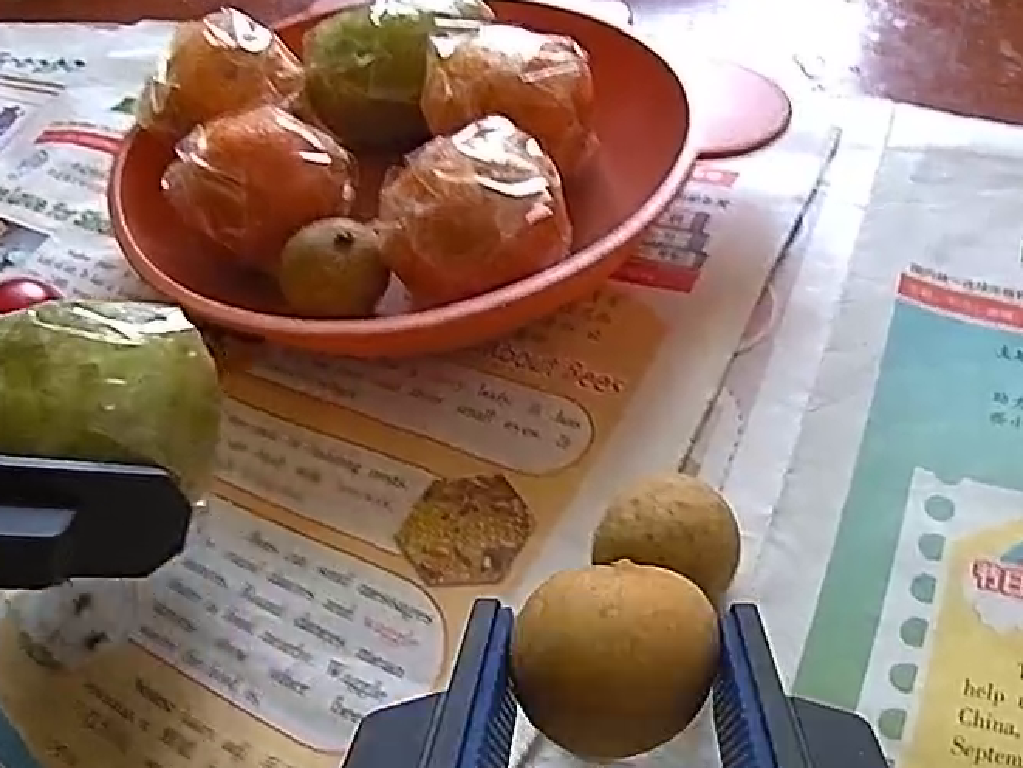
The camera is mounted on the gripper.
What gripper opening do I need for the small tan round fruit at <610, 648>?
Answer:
About 2.5 cm
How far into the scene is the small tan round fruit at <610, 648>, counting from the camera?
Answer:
About 10.8 cm
